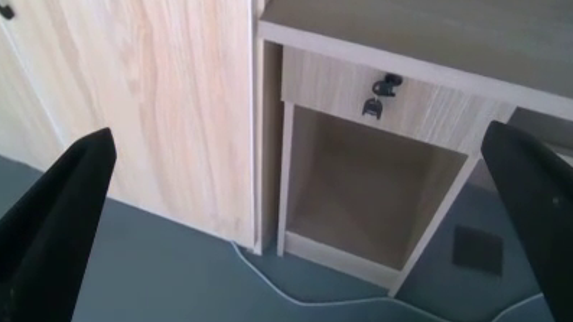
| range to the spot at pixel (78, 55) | 63.7 cm |
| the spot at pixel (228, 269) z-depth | 100.4 cm |
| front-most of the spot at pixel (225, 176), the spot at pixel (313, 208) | The spot at pixel (225, 176) |
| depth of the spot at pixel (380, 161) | 104.2 cm |
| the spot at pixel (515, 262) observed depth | 104.7 cm |
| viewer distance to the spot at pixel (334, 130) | 107.9 cm |
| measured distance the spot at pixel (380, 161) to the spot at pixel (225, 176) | 41.2 cm |
